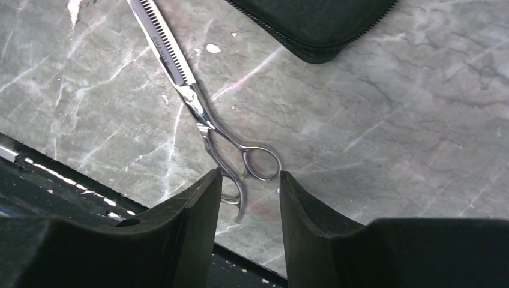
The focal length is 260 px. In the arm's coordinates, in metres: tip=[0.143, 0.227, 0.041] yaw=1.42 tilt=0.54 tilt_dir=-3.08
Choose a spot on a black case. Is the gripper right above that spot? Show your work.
Black case: pixel (315, 26)
Going straight down, the gripper lands at: (257, 153)
Offset right in the image ≈ 0.033 m
Offset up in the image ≈ 0.080 m
Image right, in the arm's axes = (cos(yaw), sin(yaw)) = (cos(1.42), sin(1.42)) = (0.150, 0.989)
Image up, in the arm's axes = (-sin(yaw), cos(yaw)) = (-0.989, 0.150)
Move = offset right · image right + offset up · image up = 0.033 · (0.150, 0.989) + 0.080 · (-0.989, 0.150) = (-0.074, 0.045) m
New position = tip + move = (0.143, 0.227) + (-0.074, 0.045) = (0.069, 0.272) m
Length of the move = √((-0.074)² + 0.045²) = 0.087 m
Lined up (within 0.02 m)? 0.087 ≥ 0.02, so no
